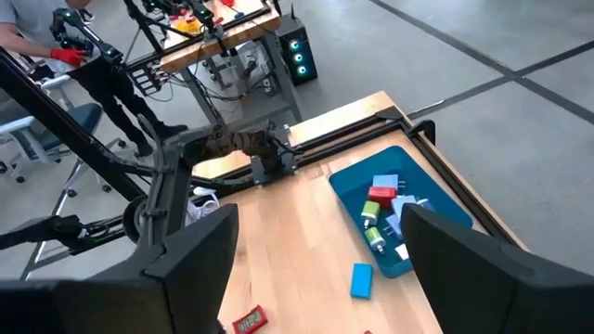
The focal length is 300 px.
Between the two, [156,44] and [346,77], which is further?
[346,77]

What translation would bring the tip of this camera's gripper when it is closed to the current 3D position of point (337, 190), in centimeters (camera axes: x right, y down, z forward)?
(8.8, 4.3, 60.6)

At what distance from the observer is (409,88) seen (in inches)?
90.32

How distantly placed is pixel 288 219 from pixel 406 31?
9.283 feet

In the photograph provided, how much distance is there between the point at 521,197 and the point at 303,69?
191.4 centimetres

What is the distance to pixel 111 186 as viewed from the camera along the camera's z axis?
0.74 meters

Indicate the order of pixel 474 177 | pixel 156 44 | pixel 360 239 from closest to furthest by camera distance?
1. pixel 360 239
2. pixel 474 177
3. pixel 156 44

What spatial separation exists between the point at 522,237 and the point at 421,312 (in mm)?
1154

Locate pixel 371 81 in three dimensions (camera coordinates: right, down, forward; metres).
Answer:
(0.634, -0.698, 2.512)

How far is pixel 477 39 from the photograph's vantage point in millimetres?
2466

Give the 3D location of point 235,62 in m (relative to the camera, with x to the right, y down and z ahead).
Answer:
(-0.612, -1.035, 3.048)

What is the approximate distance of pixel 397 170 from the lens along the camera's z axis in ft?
2.34

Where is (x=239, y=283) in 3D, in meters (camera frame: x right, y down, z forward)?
(-0.121, 0.258, 0.653)

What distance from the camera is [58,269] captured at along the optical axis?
2.11 metres

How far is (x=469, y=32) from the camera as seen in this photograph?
2566mm

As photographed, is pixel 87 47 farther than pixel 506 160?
Yes

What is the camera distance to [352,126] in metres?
0.87

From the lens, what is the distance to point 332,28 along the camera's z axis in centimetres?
344.9

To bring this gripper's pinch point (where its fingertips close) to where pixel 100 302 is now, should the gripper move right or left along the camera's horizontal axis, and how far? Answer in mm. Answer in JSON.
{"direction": "left", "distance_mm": 38}

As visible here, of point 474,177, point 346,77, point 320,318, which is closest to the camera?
point 320,318

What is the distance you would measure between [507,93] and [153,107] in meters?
3.20

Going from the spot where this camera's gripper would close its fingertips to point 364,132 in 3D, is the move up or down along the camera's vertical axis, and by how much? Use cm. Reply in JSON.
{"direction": "up", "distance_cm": 11.0}

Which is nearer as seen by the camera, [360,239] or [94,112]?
[360,239]

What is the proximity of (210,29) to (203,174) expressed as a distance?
1.28 metres

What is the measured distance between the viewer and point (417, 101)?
7.115 feet

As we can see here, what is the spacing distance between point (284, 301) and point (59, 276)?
7.296ft

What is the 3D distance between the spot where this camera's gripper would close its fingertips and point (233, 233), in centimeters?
3.3
